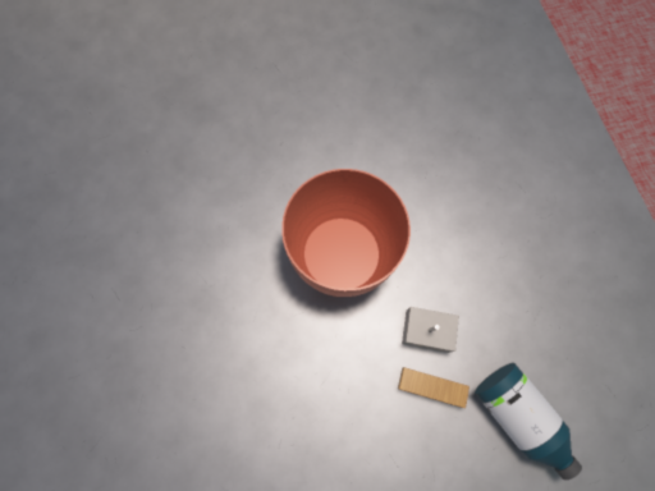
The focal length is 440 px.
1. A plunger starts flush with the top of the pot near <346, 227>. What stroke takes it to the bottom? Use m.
0.124
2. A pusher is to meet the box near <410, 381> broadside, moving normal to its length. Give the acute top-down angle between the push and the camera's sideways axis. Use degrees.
78
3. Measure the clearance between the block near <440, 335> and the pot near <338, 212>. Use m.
0.055
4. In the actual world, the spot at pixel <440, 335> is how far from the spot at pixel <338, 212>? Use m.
0.233
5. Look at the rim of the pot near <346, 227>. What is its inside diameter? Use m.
0.157
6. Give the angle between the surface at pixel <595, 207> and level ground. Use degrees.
0
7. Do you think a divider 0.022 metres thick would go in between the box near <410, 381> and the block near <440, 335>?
Yep
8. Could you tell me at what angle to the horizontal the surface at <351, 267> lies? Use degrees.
0
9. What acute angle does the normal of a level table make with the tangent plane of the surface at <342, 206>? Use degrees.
18
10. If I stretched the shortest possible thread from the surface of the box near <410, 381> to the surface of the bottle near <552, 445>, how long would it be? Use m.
0.007
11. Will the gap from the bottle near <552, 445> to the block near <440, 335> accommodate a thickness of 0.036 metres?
Yep
